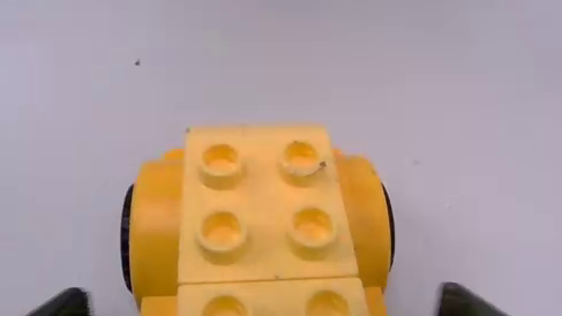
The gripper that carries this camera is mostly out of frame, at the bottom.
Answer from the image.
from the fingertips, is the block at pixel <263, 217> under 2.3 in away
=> yep
